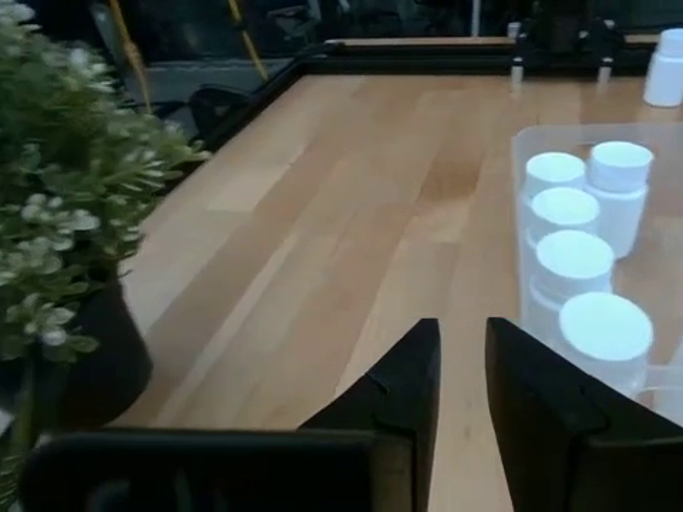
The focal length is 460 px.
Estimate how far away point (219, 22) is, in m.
3.140
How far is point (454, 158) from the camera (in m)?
0.451
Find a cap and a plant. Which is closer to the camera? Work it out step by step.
Cap: pixel (621, 158), depth ~ 28.3 cm
Plant: pixel (64, 161), depth ~ 17.1 cm
Depths: 17.1 < 28.3
Closer to the camera: plant
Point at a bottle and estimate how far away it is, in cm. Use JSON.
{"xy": [675, 59], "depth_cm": 47.4}
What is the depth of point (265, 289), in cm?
32.8
